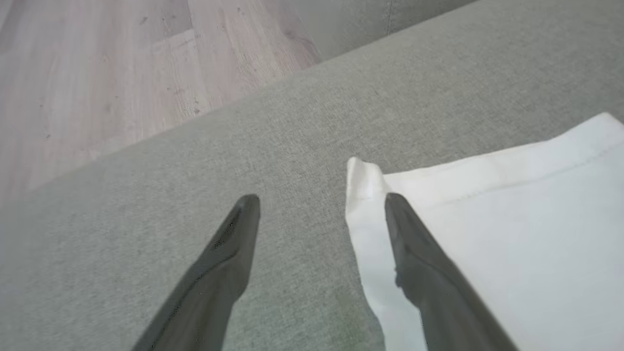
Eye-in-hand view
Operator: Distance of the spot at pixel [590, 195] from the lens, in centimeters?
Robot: 12.8 centimeters.
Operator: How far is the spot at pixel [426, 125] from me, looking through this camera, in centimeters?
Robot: 17.0 centimeters.
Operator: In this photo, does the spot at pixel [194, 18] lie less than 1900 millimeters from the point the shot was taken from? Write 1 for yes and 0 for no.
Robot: 1
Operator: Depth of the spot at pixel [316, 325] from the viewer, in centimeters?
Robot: 12.8 centimeters.
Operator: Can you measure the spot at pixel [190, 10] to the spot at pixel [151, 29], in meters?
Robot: 0.127 meters.
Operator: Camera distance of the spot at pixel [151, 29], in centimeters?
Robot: 95.6 centimeters.
